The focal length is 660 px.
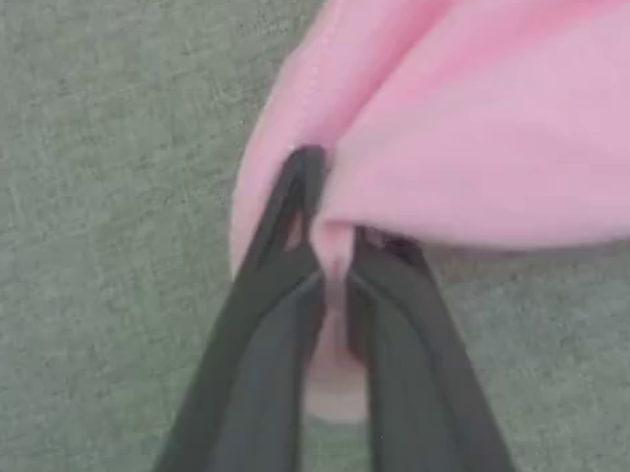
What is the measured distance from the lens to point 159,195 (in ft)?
0.460

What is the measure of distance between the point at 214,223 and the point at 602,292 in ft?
0.264

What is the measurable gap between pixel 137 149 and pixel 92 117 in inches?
0.50

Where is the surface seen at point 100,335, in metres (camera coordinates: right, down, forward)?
(-0.044, 0.020, 0.140)

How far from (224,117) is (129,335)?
0.048m

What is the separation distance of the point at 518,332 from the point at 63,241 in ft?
0.314

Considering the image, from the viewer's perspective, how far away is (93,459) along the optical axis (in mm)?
139

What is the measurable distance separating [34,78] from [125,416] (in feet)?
0.244

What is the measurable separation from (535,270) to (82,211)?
3.76 inches

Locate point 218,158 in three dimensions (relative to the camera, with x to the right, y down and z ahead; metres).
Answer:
(-0.021, -0.017, 0.140)

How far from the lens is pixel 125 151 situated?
14.1 centimetres

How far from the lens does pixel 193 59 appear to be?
14.1 centimetres

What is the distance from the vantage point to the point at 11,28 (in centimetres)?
14.5

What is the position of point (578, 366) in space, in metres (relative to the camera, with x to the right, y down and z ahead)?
(0.052, 0.026, 0.140)

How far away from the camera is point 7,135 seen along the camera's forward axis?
0.143 meters

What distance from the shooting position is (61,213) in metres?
0.142

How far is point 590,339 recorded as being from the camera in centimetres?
14.0

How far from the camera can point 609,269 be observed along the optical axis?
14.1cm
